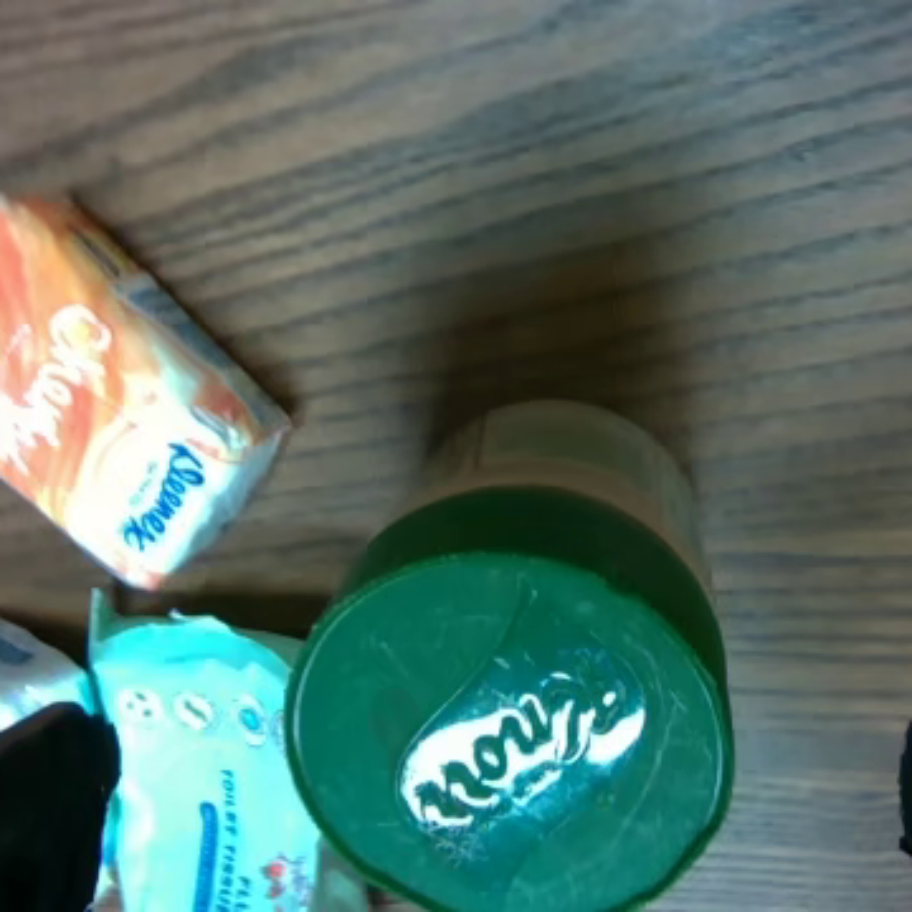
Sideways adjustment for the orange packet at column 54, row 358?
0.096 metres to the left
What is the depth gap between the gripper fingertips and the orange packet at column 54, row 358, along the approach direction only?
0.087 metres
